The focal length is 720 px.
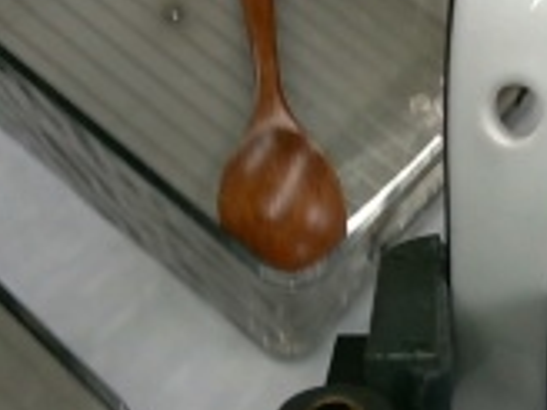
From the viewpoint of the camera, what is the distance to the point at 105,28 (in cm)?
29.3

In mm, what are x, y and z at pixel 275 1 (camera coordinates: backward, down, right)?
(-300, -81, 3)

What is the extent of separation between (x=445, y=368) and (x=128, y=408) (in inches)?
6.87

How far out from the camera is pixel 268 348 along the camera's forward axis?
9.16 inches

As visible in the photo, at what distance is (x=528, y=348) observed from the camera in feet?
0.28

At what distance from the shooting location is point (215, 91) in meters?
0.28

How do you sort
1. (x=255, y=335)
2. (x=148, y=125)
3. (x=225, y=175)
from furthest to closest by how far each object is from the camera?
(x=148, y=125) → (x=225, y=175) → (x=255, y=335)

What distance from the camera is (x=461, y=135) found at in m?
0.08

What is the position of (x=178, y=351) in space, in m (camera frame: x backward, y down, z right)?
(-0.239, 0.047, -0.029)

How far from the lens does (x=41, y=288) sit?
0.817ft

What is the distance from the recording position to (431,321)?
0.08 m

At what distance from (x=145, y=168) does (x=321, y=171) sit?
7.9 cm

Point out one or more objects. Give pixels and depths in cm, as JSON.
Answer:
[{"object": "spoon", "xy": [525, 98], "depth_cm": 8.2}]

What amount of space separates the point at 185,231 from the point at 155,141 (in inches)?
3.20

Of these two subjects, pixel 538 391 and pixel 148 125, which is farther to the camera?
pixel 148 125

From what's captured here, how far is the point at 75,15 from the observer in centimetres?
29.6

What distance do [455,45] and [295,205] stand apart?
15.6 centimetres

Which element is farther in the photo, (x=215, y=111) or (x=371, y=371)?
(x=215, y=111)
